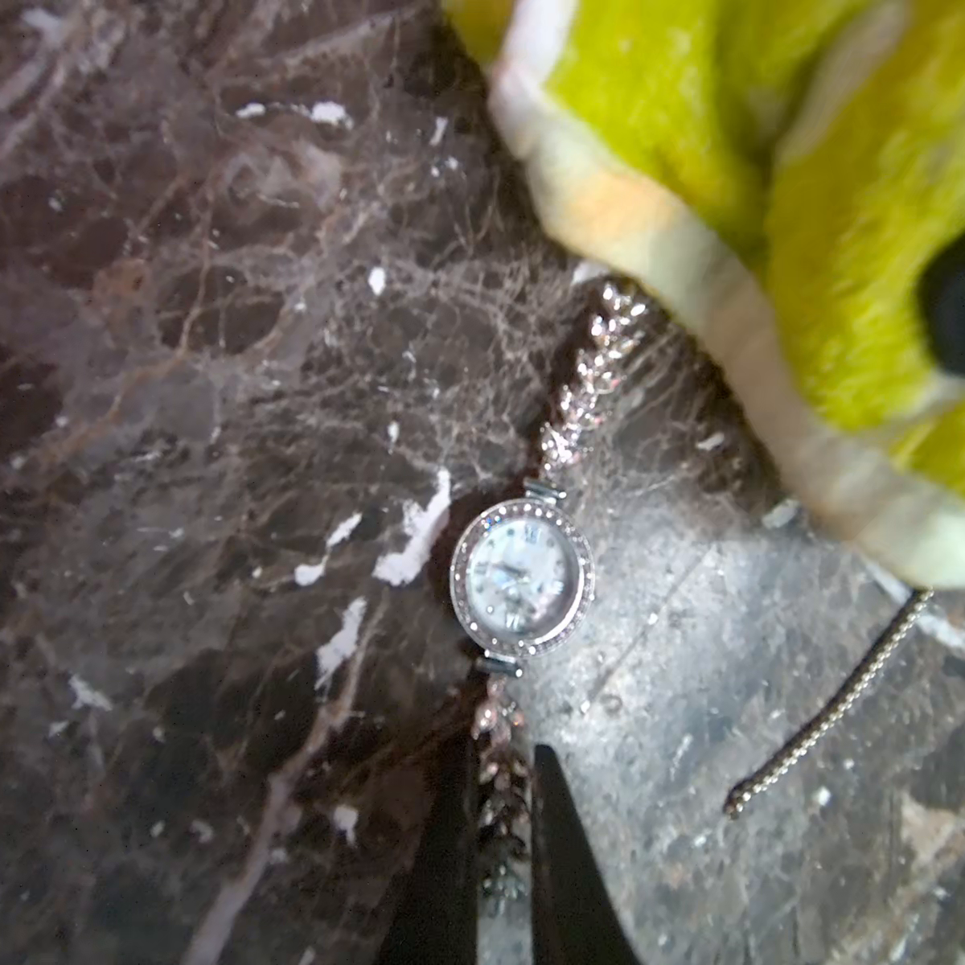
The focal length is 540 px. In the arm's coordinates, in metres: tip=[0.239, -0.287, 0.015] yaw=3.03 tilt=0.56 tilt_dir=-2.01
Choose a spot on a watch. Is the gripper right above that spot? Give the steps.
Watch: at (523, 576)
Spot straight below the gripper: (502, 766)
Gap right in the image ≈ 0.003 m
Gap up in the image ≈ 0.033 m
Image right, in the arm's axes = (cos(yaw), sin(yaw)) = (cos(3.03), sin(3.03)) = (-0.994, 0.111)
Image up, in the arm's axes = (-sin(yaw), cos(yaw)) = (-0.111, -0.994)
Move = gap right × image right + gap up × image up = 0.003 × (-0.994, 0.111) + 0.033 × (-0.111, -0.994) = (-0.007, -0.032) m
New position = tip + move = (0.239, -0.287) + (-0.007, -0.032) = (0.232, -0.319) m
Length of the move = √((-0.007)² + (-0.032)²) = 0.033 m
Lined up (within 0.02 m)? 0.033 ≥ 0.02, so no
